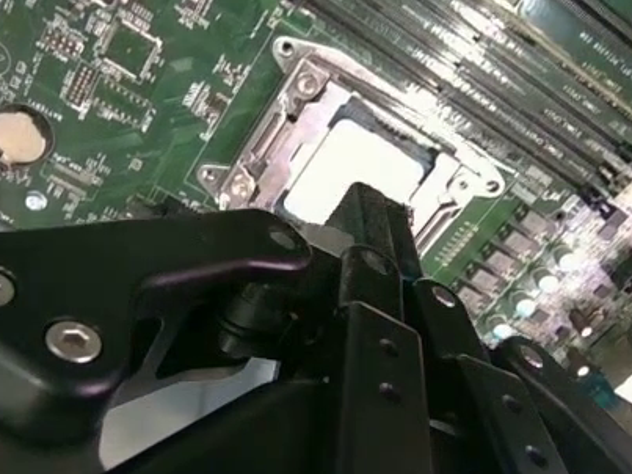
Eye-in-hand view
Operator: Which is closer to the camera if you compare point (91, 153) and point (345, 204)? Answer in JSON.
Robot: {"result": "point (345, 204)"}
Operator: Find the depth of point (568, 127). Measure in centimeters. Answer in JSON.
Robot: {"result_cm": 23.1}
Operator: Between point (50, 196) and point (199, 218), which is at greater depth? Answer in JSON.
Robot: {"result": "point (50, 196)"}
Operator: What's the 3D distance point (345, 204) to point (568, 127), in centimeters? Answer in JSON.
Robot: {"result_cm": 12.0}
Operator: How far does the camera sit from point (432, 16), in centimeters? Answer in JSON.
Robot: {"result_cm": 21.2}
